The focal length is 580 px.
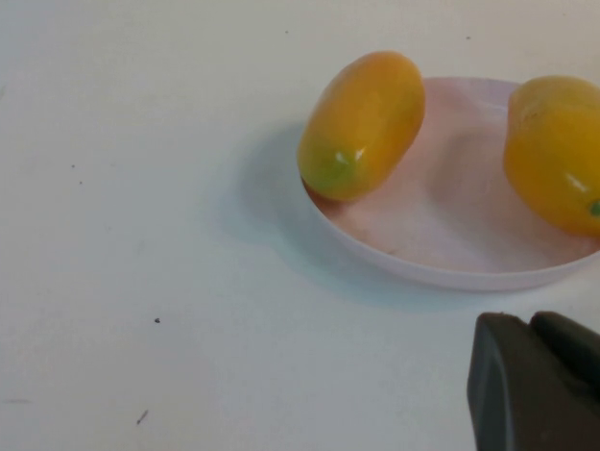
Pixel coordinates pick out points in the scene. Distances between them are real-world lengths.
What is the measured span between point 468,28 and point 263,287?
309 millimetres

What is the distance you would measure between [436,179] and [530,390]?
263 millimetres

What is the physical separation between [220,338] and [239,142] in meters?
0.160

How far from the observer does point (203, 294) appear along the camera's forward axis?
11.38 inches

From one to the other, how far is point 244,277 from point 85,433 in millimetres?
101

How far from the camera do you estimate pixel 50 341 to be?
0.277 metres

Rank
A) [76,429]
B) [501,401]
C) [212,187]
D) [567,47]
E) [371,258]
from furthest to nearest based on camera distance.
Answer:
[567,47]
[212,187]
[371,258]
[76,429]
[501,401]

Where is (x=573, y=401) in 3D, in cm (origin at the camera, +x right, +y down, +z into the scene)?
(3.6, 2.3, 7.8)

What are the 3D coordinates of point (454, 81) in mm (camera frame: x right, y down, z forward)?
(101, -95, 384)

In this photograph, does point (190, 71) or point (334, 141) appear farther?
point (190, 71)

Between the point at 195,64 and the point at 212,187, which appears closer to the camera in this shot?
the point at 212,187

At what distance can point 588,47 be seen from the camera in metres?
0.432

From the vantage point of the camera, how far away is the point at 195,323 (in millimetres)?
276

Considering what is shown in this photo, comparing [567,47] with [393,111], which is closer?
[393,111]

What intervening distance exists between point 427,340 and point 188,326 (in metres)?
0.111

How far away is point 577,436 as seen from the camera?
0.069 m

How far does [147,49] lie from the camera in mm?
507

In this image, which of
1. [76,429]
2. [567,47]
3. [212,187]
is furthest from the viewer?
[567,47]

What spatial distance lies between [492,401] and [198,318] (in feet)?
0.650

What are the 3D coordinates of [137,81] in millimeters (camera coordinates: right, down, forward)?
(-129, -115, 466)

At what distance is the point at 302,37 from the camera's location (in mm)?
497

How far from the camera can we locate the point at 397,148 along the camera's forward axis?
0.309m

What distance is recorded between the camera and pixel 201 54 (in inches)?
19.32
